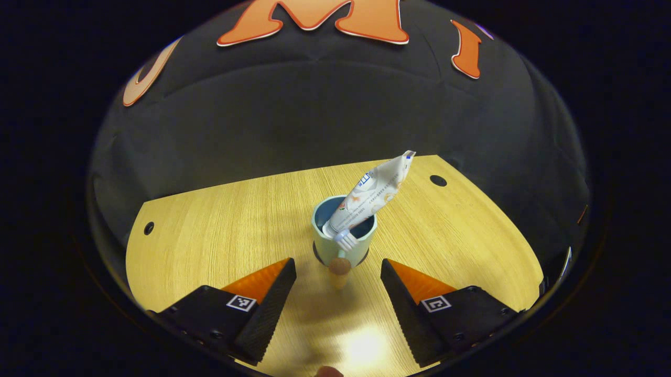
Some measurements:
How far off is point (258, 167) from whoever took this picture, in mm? Roughly 336 millimeters.
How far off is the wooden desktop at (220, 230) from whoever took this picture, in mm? Roughly 249 millimeters.
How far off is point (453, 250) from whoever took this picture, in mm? Roughly 219 millimeters.
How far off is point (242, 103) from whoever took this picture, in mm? Roughly 215 millimeters.
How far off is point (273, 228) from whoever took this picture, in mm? Roughly 261 millimeters.
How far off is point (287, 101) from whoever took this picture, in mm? Roughly 237 millimeters.
